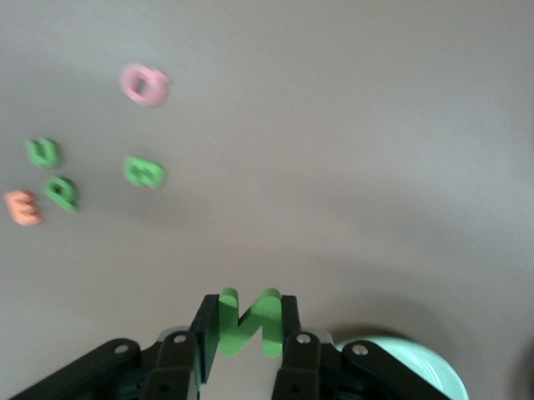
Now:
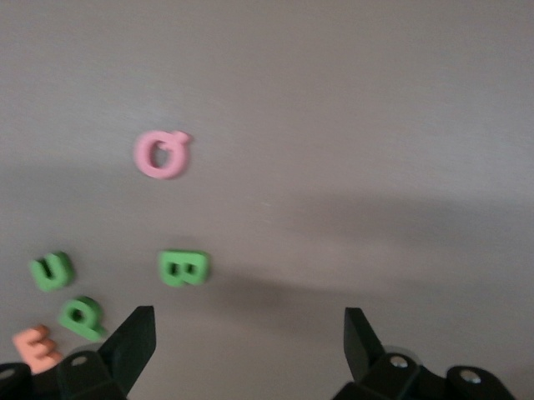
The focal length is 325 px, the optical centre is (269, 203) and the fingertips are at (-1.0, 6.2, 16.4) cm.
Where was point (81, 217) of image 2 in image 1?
[73, 117]
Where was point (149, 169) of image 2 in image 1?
[130, 93]
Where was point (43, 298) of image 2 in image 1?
[33, 170]
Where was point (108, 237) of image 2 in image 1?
[91, 138]
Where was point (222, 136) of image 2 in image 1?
[190, 82]
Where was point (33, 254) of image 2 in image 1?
[30, 135]
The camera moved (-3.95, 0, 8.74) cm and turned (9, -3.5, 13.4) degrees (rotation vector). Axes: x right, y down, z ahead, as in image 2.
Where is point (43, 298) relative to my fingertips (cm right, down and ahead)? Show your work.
Match in image 1: (33, 170)
Lens distortion: small, but the parallax is too slight for a reliable depth
Estimated depth ≈ 24.3 cm
Right of the camera ≈ -17.1 cm
Down from the camera ≈ 7.2 cm
Offset = (right, down, depth) - fingertips = (-17.1, 7.2, 24.3) - (-1.0, 6.2, 16.4) = (-16.1, 1.0, 7.9) cm
Would closing now pinch that exact spot? no
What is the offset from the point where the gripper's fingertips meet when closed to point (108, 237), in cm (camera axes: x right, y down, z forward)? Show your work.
Match in image 1: (91, 138)
Lens distortion: small
With the camera's turn undone = (91, 138) rotated by (-9, 3.5, -13.4) degrees = (113, 229)
Shift in y = 229 - 237 = -8 px, too small to triangulate
Estimated depth ≈ 23.5 cm
Right of the camera = (x - centre x) × depth / focal length = (108 - 269) × 23.5 / 325 = -11.6 cm
Down from the camera = (y - centre y) × depth / focal length = (237 - 203) × 23.5 / 325 = 2.5 cm
Offset = (right, down, depth) - fingertips = (-11.6, 2.5, 23.5) - (-1.0, 6.2, 16.4) = (-10.6, -3.7, 7.1) cm
Would closing now pinch that exact spot? no
